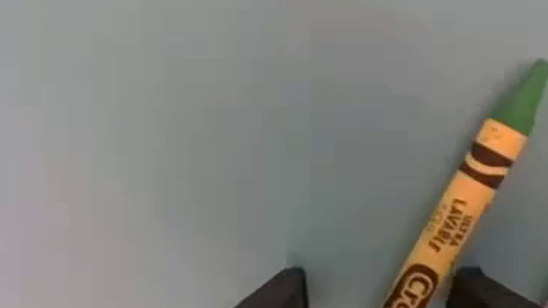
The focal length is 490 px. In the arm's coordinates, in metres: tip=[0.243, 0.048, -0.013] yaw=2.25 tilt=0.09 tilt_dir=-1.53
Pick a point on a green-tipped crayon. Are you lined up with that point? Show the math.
Green-tipped crayon: pixel (433, 258)
Spot straight below the gripper: (379, 289)
Gap right in the picture ≈ 0.011 m
Gap up in the picture ≈ 0.012 m
Picture right, in the arm's axes = (cos(yaw), sin(yaw)) = (cos(2.25), sin(2.25)) = (-0.628, 0.778)
Picture up, in the arm's axes = (-sin(yaw), cos(yaw)) = (-0.778, -0.628)
Move = gap right × picture right + gap up × picture up = 0.011 × (-0.628, 0.778) + 0.012 × (-0.778, -0.628) = (-0.016, 0.001) m
Target = tip + move = (0.243, 0.048) + (-0.016, 0.001) = (0.227, 0.049) m
Length of the move = √((-0.016)² + 0.001²) = 0.016 m
Lined up (within 0.02 m)? 0.016 < 0.02, so yes
